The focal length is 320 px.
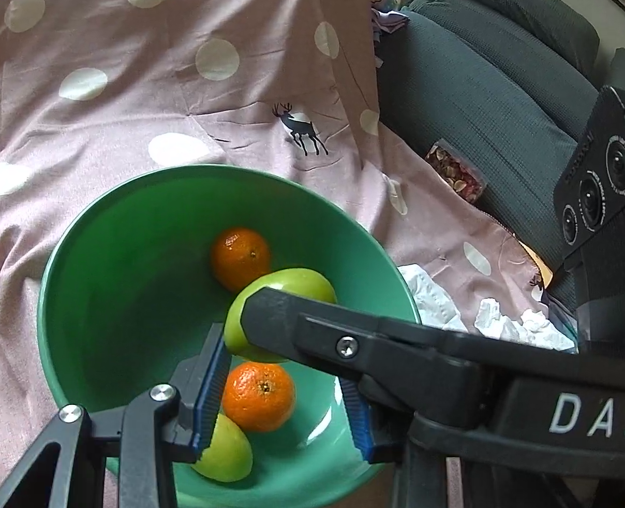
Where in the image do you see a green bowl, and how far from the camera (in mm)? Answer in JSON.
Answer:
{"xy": [78, 276], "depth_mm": 132}

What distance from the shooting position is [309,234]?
23.2cm

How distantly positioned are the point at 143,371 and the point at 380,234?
0.281 m

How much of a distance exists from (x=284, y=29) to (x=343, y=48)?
0.385 feet

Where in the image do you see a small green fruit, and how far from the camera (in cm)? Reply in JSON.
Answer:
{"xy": [228, 453], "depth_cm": 13.1}

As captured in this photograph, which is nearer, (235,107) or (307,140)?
(235,107)

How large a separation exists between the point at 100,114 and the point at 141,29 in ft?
0.536

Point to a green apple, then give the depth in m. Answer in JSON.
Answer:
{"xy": [300, 284], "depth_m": 0.111}

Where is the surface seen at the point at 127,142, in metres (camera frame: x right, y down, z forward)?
(-0.198, -0.122, 0.286)

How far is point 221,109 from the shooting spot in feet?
1.279

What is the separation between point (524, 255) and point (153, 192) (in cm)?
58.3

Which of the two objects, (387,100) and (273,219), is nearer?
(273,219)

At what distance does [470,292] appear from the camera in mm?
390

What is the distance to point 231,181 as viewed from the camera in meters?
0.206

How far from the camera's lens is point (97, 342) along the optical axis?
15.0cm

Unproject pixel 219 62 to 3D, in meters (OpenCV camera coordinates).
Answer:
(-0.130, -0.278, 0.386)

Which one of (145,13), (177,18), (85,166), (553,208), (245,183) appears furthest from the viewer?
(553,208)

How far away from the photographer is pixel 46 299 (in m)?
0.097

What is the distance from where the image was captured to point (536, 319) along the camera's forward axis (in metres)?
0.385

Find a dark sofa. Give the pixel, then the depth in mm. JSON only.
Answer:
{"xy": [491, 70], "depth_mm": 562}

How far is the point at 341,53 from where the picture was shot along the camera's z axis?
46.9 centimetres
